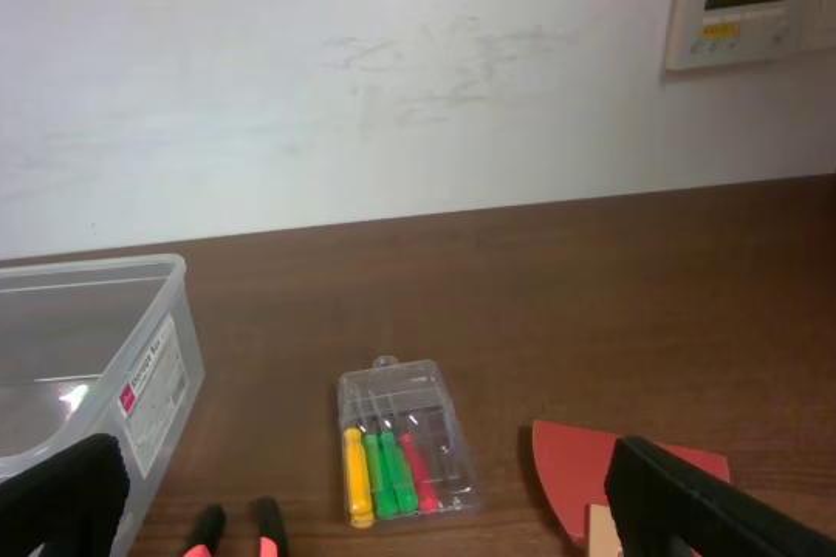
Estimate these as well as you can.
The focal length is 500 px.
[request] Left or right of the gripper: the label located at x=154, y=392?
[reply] left
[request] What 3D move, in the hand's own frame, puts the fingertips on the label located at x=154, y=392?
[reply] 12.6 cm to the left / 11.6 cm down / 17.0 cm forward
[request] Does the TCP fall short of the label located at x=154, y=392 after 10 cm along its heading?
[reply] yes
